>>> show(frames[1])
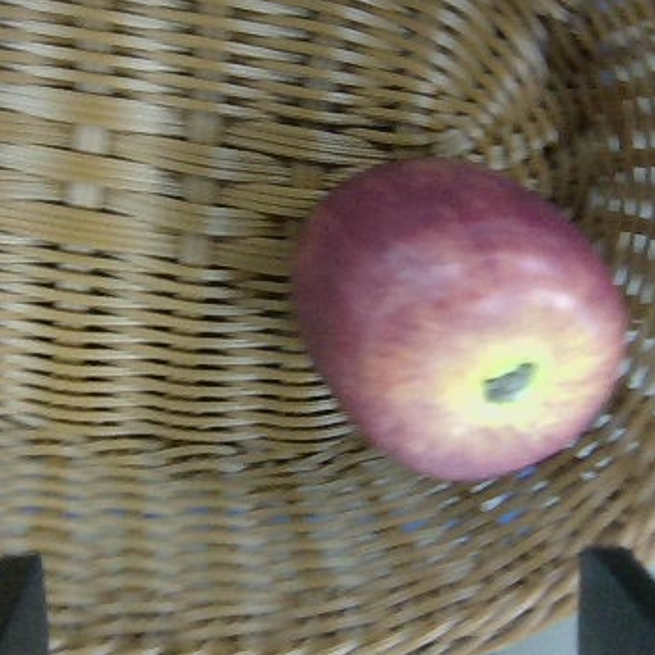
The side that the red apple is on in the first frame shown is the right.
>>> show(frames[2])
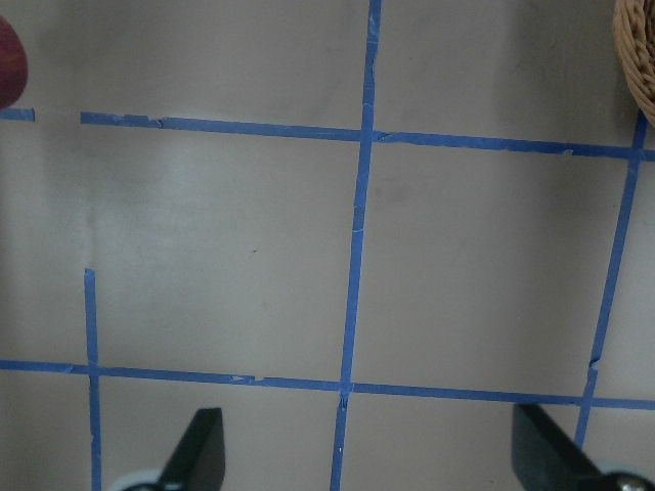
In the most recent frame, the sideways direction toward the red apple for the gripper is left.
